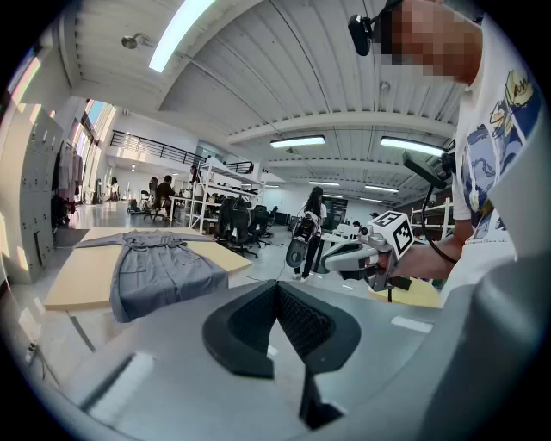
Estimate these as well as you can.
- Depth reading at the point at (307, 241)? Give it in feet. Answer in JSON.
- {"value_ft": 6.0}
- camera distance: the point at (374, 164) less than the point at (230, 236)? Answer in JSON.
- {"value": false}
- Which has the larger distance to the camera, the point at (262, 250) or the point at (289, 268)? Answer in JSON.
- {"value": "point at (262, 250)"}
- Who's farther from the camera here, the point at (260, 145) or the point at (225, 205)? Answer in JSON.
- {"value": "point at (260, 145)"}
